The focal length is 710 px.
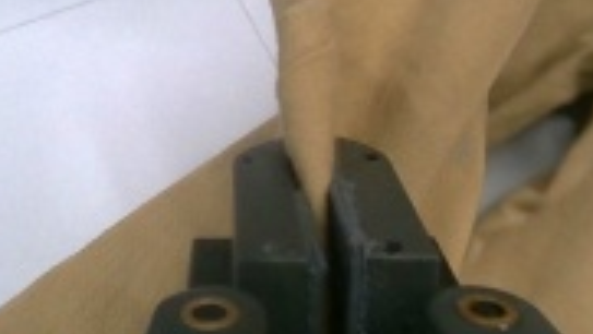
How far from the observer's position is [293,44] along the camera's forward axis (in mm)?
108

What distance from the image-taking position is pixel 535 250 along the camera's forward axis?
6.98 inches

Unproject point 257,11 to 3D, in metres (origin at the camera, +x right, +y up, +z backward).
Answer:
(-0.012, 0.047, -0.212)

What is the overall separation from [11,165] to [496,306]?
0.149 m

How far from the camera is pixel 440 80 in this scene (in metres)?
0.140

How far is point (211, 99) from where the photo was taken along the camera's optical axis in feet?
0.645

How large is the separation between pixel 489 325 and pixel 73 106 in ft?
0.501

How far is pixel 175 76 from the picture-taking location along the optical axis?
20.1 cm

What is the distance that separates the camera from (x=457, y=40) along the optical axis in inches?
5.50

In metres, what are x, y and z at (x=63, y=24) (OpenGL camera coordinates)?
(-0.071, 0.043, -0.211)

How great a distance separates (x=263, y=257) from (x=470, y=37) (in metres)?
0.079

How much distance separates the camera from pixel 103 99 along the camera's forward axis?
0.647 feet

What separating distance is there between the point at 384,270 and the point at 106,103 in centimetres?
13.7

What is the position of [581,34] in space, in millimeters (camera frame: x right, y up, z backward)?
(77, 36, -199)

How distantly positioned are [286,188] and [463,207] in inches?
3.15

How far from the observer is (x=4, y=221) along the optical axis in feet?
0.587

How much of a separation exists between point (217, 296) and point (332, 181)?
0.093 ft

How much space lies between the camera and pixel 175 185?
0.177 m
